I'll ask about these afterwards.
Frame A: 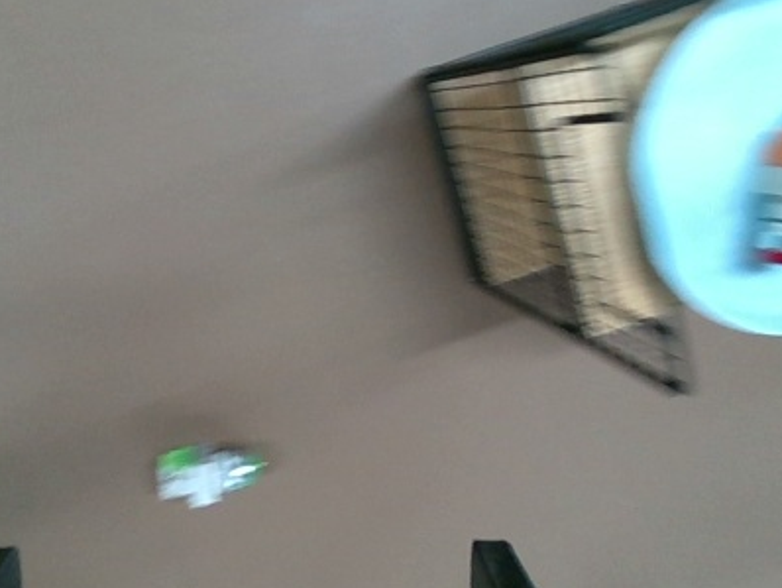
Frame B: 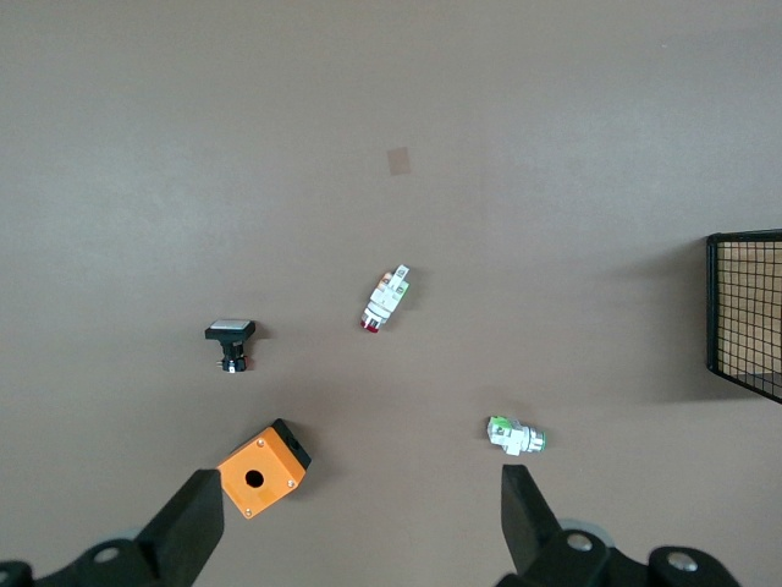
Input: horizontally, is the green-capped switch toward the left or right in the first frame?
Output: Left
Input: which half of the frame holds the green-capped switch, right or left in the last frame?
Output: Right
